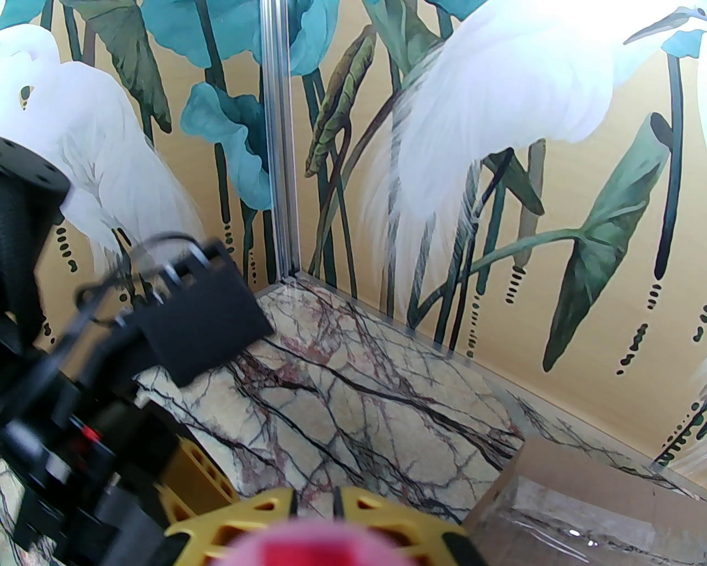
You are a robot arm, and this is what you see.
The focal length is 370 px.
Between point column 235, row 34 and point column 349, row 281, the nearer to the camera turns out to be point column 235, row 34.
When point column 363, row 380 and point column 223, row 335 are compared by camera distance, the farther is point column 363, row 380.
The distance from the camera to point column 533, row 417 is 400 mm.
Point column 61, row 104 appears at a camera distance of 356 mm.
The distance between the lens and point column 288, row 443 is 404 mm.
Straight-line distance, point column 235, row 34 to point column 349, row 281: 480 mm.
